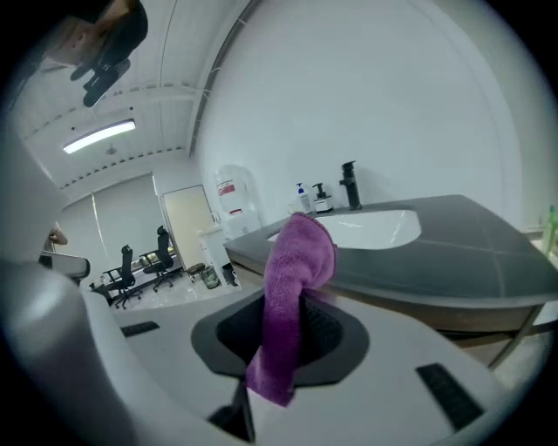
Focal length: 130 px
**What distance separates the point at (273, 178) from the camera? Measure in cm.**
89.1 cm

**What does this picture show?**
A wide-angle view from a gripper holding a purple cloth near a grey countertop with a white sink, with office chairs in the background of a white room.

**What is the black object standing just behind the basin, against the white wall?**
It is a black tap.

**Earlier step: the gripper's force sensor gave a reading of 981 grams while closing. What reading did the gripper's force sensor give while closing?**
The force sensor gave a reading of 981 grams.

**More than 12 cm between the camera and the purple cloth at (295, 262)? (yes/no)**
no

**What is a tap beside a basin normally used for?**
Supplying water for washing

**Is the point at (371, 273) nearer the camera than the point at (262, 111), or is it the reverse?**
the point at (371, 273)

